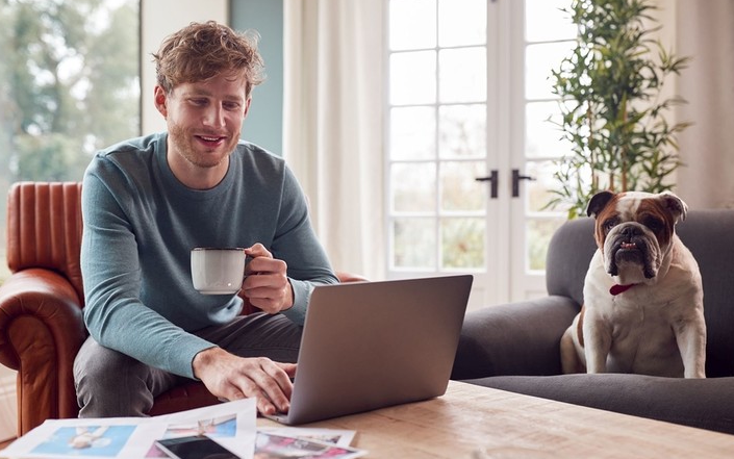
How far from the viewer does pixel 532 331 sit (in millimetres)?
2245

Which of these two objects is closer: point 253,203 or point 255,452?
point 255,452

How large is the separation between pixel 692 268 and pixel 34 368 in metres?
1.70

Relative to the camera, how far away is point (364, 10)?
4.33 m

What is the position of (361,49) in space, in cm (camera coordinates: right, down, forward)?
(-3, -98, 435)

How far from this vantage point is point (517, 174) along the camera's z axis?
166 inches

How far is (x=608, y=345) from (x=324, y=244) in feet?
8.00

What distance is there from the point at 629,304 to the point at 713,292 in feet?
1.21

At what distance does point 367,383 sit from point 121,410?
673mm

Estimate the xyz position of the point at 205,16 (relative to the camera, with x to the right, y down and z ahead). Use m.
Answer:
(-0.95, -1.25, 4.69)

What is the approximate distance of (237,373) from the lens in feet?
4.26

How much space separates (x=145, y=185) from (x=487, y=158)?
2.67m

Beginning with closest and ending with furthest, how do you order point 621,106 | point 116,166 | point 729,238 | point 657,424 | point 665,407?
point 657,424 → point 665,407 → point 116,166 → point 729,238 → point 621,106

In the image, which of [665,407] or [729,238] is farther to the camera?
[729,238]

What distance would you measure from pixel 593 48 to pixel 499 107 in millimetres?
844

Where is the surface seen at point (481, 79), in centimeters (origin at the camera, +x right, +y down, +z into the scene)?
(62, -81, 431)

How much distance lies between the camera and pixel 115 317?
162cm

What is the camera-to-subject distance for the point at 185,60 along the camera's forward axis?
1835 mm

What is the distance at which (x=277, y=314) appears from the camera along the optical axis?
210 cm

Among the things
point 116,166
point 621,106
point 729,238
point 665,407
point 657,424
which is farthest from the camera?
point 621,106

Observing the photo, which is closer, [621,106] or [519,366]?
[519,366]

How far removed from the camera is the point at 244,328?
2.04 metres

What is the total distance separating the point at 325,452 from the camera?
104cm
